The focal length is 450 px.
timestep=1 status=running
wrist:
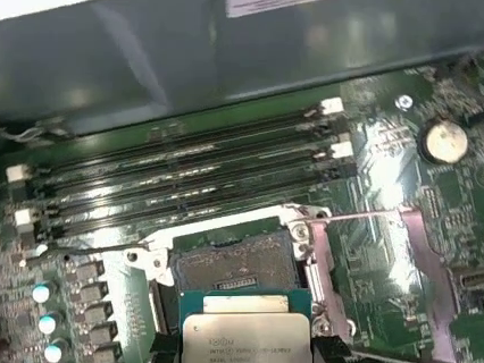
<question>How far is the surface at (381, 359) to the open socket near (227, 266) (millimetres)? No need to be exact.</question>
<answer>86 mm</answer>
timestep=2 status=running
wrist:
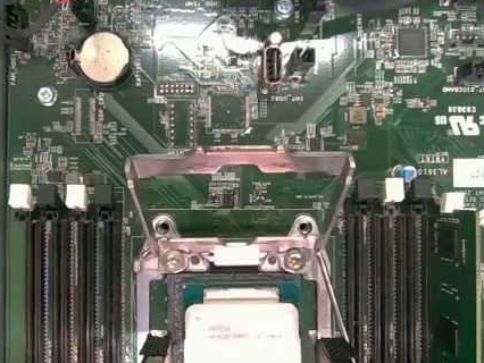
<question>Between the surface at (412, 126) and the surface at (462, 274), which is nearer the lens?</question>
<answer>The surface at (462, 274)</answer>
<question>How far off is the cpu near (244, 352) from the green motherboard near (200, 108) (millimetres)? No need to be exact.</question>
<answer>97 mm</answer>
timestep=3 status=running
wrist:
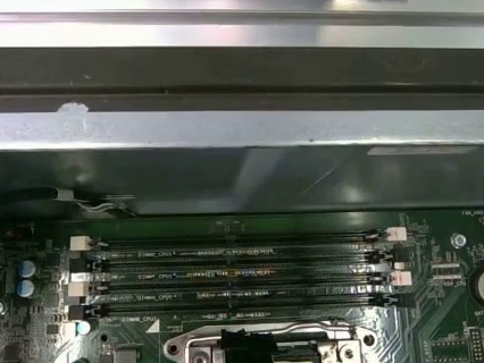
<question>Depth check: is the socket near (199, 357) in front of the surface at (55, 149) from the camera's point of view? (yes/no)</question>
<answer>No</answer>
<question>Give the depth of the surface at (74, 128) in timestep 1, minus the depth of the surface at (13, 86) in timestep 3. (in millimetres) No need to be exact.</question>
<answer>133 mm</answer>
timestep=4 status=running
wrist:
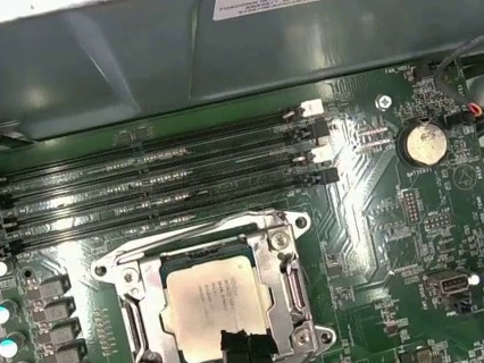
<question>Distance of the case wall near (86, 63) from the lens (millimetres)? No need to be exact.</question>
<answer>121 mm</answer>
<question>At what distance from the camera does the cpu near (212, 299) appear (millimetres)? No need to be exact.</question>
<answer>202 mm</answer>
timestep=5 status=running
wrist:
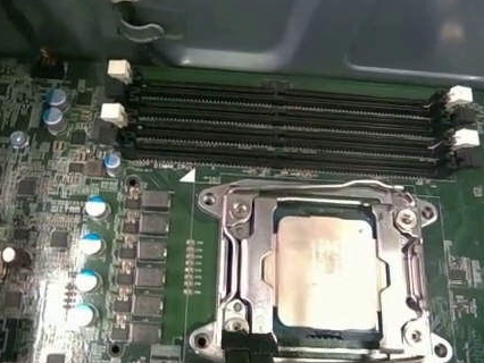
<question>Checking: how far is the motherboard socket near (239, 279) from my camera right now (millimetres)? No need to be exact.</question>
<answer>177 mm</answer>
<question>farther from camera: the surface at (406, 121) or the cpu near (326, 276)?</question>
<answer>The surface at (406, 121)</answer>
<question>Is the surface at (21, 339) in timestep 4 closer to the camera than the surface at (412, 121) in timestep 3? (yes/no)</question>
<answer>No</answer>
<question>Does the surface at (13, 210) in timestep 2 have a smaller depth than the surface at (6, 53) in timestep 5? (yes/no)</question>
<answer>Yes</answer>
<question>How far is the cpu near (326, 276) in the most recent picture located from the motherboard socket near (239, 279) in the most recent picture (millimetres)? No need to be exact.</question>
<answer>34 mm</answer>
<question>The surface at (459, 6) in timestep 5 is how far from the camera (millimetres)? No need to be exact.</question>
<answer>171 mm</answer>
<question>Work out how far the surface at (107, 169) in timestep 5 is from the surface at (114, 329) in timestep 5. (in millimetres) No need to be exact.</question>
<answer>65 mm</answer>
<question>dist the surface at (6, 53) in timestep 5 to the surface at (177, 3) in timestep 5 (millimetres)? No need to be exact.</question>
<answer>88 mm</answer>
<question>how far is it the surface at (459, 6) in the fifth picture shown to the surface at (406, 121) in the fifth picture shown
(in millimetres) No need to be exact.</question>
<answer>54 mm</answer>
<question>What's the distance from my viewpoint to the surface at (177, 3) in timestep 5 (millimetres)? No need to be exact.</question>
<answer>176 mm</answer>
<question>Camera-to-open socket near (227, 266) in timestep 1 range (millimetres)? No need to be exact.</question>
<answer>217 mm</answer>
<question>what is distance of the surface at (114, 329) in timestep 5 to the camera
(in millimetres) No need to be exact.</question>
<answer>170 mm</answer>
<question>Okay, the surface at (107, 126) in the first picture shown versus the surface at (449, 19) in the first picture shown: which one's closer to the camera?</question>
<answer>The surface at (449, 19) in the first picture shown</answer>
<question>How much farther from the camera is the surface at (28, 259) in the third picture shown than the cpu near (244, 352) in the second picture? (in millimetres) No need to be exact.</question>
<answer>45 mm</answer>
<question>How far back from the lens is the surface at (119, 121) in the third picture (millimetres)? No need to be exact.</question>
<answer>78 mm</answer>
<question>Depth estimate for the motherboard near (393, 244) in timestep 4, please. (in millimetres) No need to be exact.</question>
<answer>222 mm</answer>
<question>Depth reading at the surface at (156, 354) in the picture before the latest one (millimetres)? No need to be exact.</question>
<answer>202 mm</answer>
